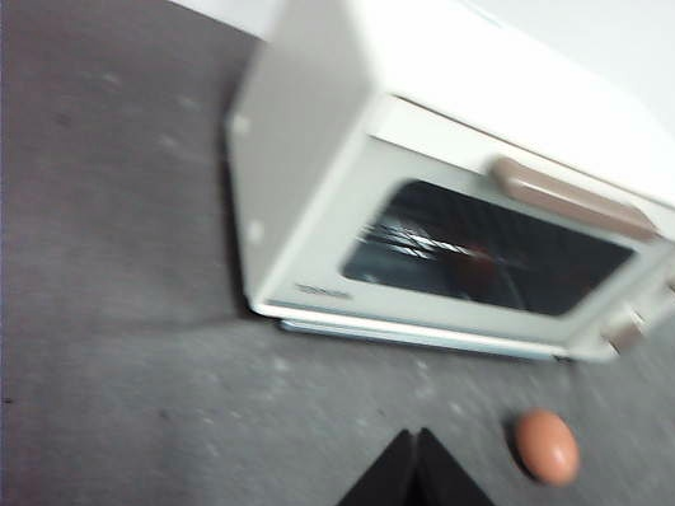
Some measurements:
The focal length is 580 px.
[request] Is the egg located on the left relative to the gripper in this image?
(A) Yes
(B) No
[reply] (B)
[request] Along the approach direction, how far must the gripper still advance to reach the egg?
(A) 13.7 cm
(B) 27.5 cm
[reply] (B)
